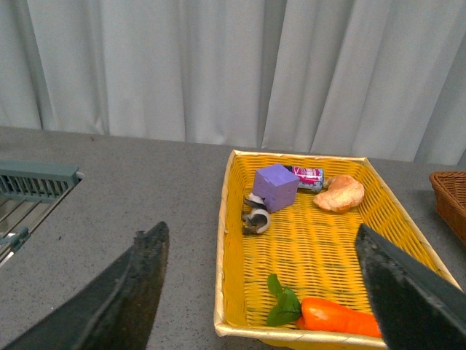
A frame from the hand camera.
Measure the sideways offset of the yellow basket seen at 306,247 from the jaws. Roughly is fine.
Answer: Maybe 0.11m to the right.
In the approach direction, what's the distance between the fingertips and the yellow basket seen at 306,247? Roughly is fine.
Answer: I'd say 0.26m.
